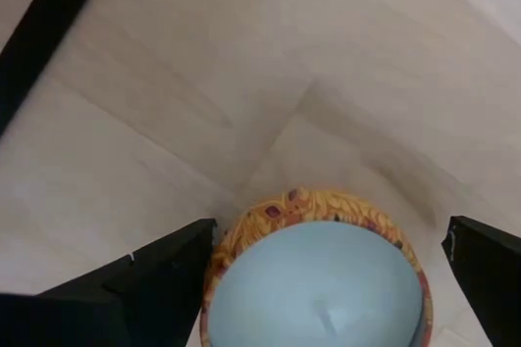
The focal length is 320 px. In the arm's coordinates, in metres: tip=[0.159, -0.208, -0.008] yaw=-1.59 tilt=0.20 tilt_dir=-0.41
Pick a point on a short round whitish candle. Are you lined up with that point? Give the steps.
Short round whitish candle: at (320, 288)
Going straight down, the gripper lands at: (330, 227)
Error right in the image ≈ -0.007 m
Error up in the image ≈ -0.008 m
Image right, in the arm's axes = (cos(yaw), sin(yaw)) = (cos(-1.59), sin(-1.59)) = (-0.019, -1.000)
Image up, in the arm's axes = (-sin(yaw), cos(yaw)) = (1.000, -0.019)
Move = error right × image right + error up × image up = -0.007 × (-0.019, -1.000) + (-0.008) × (1.000, -0.019) = (-0.008, 0.007) m
Goal = tip + move = (0.159, -0.208) + (-0.008, 0.007) = (0.151, -0.201) m
Length of the move = √((-0.008)² + 0.007²) = 0.011 m
Lined up (within 0.02 m)? 0.011 < 0.02, so yes
